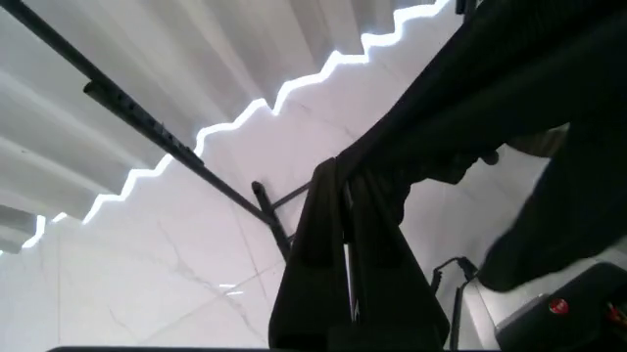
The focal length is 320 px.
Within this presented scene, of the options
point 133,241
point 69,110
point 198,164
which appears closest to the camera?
point 198,164

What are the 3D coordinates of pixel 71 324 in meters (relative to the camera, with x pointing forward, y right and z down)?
(1.146, -0.858, 0.531)

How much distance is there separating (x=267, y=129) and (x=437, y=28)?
2.590 feet

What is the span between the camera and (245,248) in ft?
3.580

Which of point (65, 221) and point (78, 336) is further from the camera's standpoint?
point (65, 221)

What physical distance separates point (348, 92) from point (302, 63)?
230mm

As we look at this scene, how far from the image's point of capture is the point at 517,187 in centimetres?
93.2

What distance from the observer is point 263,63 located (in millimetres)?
1240

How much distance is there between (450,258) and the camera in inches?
35.47

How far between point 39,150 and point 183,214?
0.517 m

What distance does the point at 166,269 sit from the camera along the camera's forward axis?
1.142 m

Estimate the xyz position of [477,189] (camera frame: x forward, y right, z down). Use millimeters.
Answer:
(961, 511, 36)

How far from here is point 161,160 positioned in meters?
1.345

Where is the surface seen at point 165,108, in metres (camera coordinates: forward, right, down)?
(1.192, -0.538, -0.261)

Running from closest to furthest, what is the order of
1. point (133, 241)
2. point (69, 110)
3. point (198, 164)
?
1. point (198, 164)
2. point (69, 110)
3. point (133, 241)

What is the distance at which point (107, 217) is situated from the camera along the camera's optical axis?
4.283 ft

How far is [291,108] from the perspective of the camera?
4.266ft

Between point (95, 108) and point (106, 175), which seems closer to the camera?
point (95, 108)

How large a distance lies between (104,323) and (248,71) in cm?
104.6

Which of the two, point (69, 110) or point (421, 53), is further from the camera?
point (421, 53)

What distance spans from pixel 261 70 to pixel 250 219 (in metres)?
0.583

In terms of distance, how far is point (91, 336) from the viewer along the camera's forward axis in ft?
3.629

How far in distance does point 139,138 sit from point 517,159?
4.298 feet
